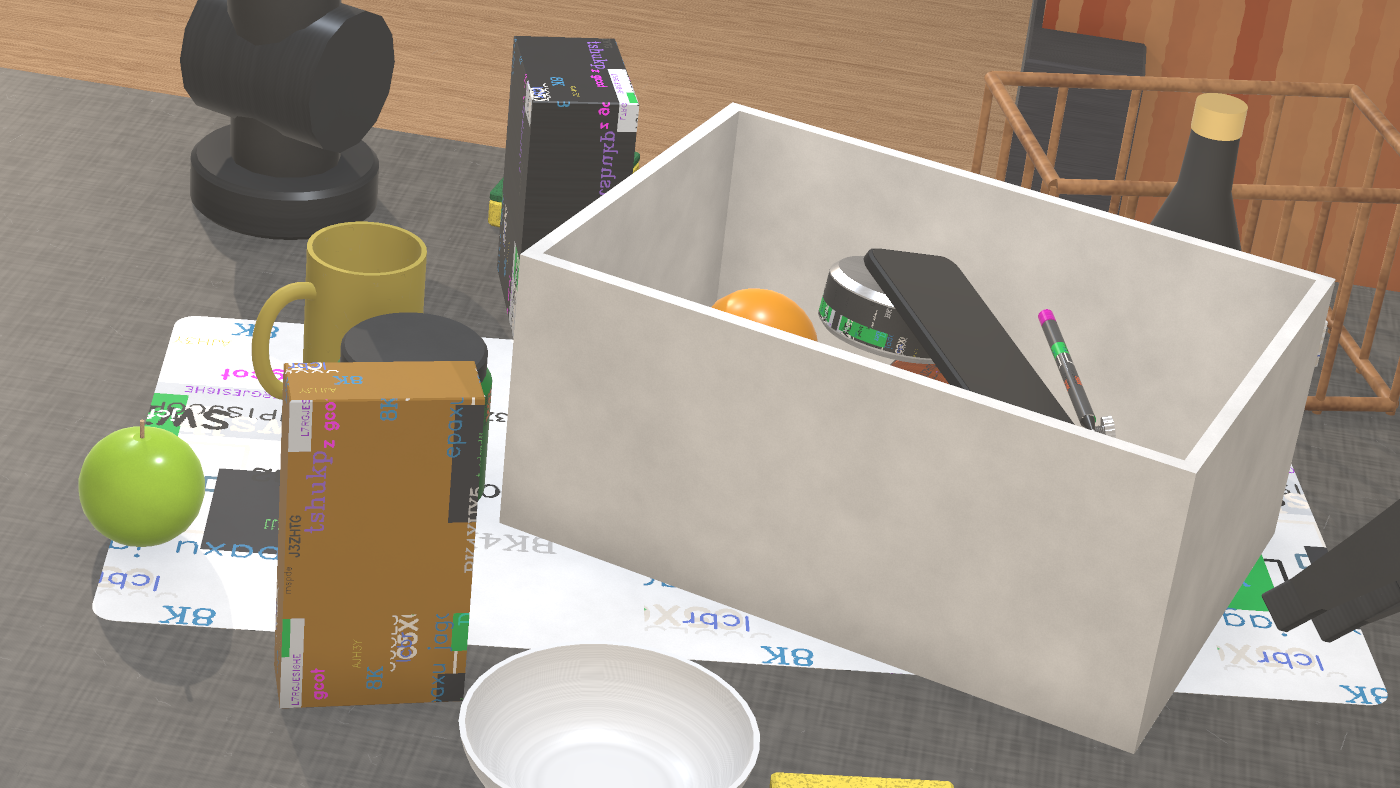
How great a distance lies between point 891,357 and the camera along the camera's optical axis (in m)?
1.538

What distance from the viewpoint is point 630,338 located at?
1459 millimetres

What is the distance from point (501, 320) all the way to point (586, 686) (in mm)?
428

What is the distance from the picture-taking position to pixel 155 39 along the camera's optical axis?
3821mm

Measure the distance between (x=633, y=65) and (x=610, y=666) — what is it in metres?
2.594

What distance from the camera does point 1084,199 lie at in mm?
3369

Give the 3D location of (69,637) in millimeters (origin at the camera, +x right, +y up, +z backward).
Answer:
(-325, -125, -1416)

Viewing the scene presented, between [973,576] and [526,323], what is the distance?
278 mm

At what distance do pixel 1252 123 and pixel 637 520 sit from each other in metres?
2.070

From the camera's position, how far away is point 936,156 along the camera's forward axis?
374.3 cm

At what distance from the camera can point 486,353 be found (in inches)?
60.22

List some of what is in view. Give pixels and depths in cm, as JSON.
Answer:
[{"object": "box", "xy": [376, 531], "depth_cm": 133.9}]

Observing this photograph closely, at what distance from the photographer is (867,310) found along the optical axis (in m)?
1.531

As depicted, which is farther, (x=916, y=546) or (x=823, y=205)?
(x=823, y=205)

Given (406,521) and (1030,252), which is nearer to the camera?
(406,521)

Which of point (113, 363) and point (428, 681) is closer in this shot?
point (428, 681)

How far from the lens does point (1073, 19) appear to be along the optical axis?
3379 mm

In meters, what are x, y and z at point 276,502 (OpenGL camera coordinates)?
(-0.238, -0.061, -1.548)
